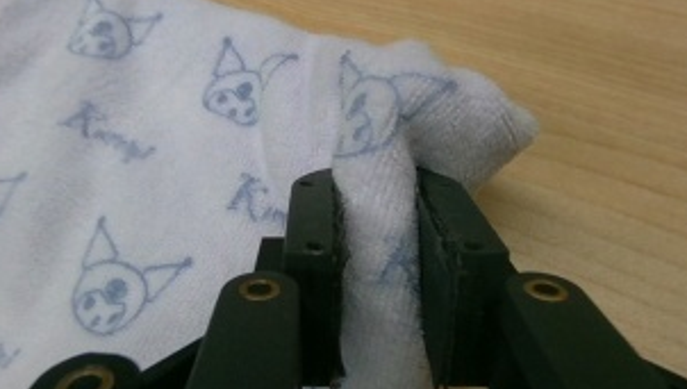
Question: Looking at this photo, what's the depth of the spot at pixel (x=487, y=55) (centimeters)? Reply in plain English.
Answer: The spot at pixel (x=487, y=55) is at a depth of 14.9 cm.

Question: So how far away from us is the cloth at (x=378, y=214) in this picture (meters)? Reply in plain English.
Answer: Measured from the camera, the cloth at (x=378, y=214) is 0.082 m away.

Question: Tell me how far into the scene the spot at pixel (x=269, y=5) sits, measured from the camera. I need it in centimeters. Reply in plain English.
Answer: From where the picture was taken, the spot at pixel (x=269, y=5) is about 17.9 cm away.

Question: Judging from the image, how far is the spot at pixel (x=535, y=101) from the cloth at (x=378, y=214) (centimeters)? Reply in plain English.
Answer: The distance from the spot at pixel (x=535, y=101) to the cloth at (x=378, y=214) is 8.0 cm.

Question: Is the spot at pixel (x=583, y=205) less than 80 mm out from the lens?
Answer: no

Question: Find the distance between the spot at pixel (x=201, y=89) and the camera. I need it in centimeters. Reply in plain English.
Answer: The spot at pixel (x=201, y=89) appears at a camera distance of 11.2 cm.

